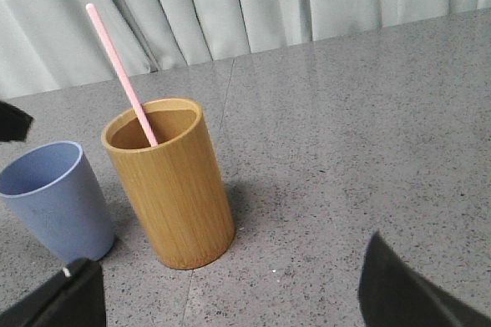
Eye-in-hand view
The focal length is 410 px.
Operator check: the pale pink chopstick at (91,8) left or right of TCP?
Left, I think.

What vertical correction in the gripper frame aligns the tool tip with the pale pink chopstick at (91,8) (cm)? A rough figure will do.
Go 8cm up.

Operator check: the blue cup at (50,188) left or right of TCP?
Left, I think.

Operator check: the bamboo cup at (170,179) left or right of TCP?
Left, I think.

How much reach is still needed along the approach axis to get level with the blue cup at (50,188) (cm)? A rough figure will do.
I'd say 21cm.

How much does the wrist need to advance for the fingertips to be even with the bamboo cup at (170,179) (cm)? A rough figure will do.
About 19cm along the axis.

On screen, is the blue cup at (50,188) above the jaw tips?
Yes.

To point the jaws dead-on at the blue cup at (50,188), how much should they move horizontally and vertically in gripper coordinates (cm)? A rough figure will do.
It's 14cm left and 6cm down in the gripper's frame.

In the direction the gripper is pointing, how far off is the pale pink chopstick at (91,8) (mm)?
About 231mm, forward only.

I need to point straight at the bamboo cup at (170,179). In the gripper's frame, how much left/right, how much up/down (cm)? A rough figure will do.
Move 4cm left and 4cm down.

